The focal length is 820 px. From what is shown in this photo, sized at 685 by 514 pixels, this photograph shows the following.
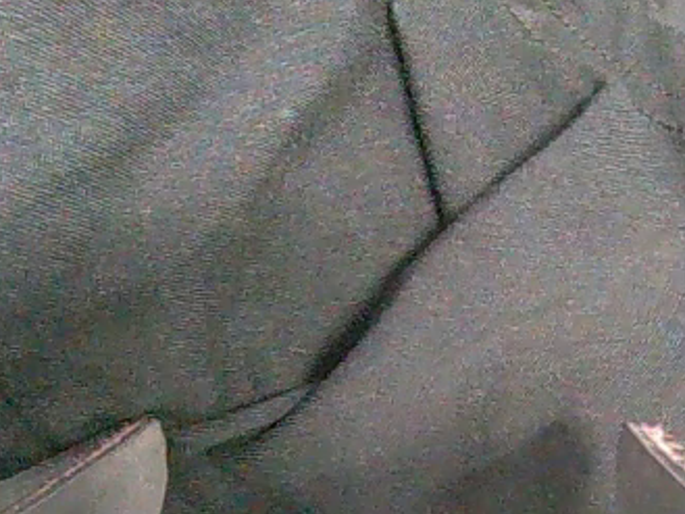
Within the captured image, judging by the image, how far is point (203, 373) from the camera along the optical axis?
14.1cm

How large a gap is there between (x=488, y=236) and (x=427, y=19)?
0.129 ft

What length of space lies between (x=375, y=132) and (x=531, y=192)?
3.1 cm

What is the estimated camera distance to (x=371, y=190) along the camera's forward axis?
149mm

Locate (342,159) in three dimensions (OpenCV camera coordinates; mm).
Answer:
(0, -17, 147)

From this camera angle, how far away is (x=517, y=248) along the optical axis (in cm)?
15.0

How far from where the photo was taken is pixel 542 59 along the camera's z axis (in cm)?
15.2

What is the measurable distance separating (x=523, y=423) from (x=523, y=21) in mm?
74

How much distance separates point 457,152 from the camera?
0.151 m

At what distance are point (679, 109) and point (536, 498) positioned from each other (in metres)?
0.081

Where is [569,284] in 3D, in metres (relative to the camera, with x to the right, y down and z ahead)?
(0.043, 0.005, 0.152)

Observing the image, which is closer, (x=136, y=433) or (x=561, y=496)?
(x=136, y=433)

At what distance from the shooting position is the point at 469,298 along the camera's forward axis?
14.8cm

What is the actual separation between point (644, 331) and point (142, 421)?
9.6 centimetres

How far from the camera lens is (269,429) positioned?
0.145 meters

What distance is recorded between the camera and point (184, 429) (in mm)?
141

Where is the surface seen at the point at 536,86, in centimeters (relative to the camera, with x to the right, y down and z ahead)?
(3.6, -3.1, 15.3)

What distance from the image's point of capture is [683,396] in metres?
0.162

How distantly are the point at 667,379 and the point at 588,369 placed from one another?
0.064 feet
